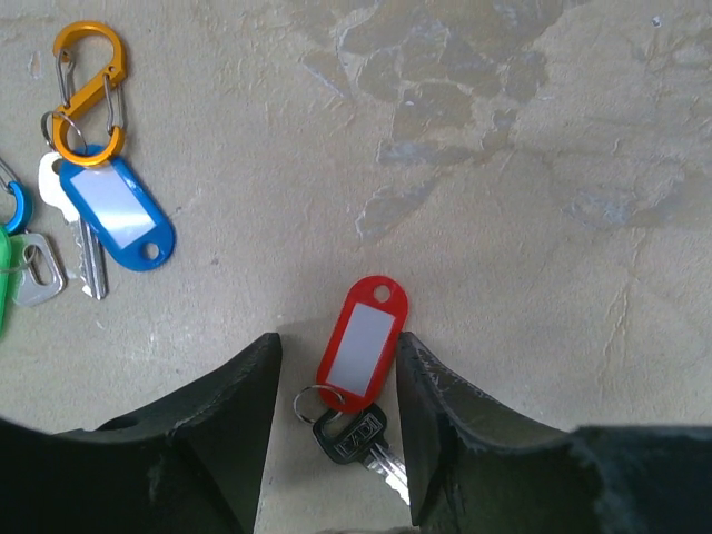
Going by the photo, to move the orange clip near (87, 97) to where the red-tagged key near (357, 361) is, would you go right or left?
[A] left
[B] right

[B] right

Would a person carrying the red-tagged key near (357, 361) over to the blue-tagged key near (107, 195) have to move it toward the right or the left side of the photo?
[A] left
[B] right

[A] left

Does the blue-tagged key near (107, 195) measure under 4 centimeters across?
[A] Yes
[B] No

[A] Yes

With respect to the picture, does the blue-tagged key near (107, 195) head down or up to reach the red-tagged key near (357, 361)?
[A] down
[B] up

[A] down

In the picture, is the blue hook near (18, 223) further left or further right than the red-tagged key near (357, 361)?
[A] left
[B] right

[A] left

